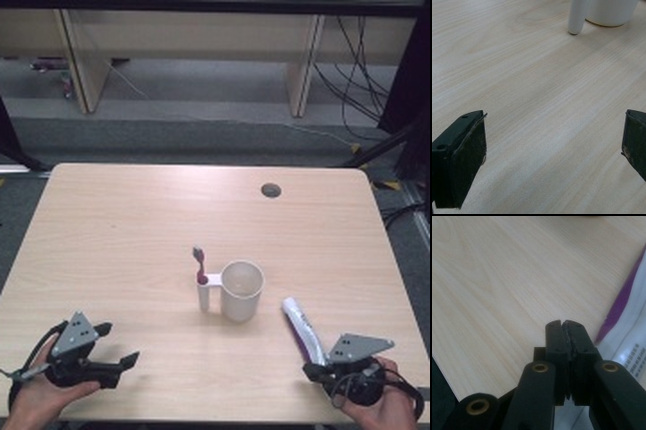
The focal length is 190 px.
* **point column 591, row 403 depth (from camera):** 7.3 centimetres
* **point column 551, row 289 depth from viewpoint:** 16.0 centimetres
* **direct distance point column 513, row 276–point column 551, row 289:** 3.6 centimetres
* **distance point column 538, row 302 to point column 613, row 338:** 6.7 centimetres
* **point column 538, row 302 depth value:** 15.6 centimetres
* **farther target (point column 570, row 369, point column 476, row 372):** Point column 476, row 372
